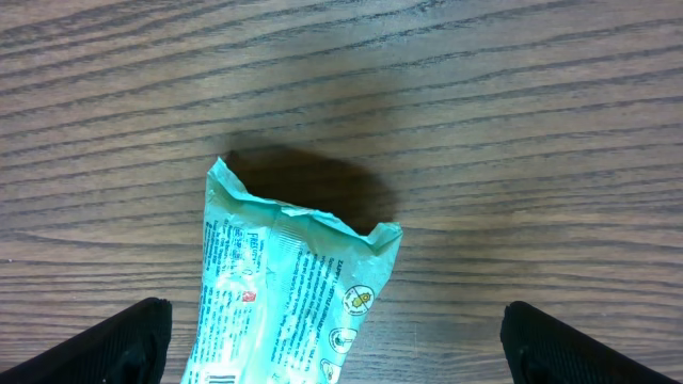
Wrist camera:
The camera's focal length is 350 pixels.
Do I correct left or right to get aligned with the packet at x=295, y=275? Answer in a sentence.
With respect to the fingers, the packet at x=295, y=275 is located on the left.
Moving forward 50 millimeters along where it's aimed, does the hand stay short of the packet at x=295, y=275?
no
